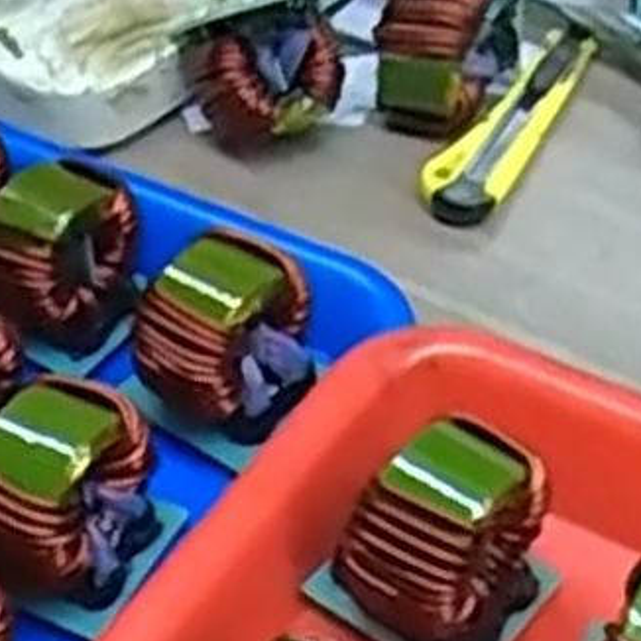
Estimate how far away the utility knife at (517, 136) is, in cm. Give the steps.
Opposite edges: (596, 43), (432, 215)
Actual span across the line of sight ≈ 8.0 cm
Apparent span = √((596 - 432)² + (215 - 43)²) = 238 px
Focal length ≈ 1520 px
Depth = focal length × actual span / apparent span = 1520 × 8.0 / 238 = 51.1 cm
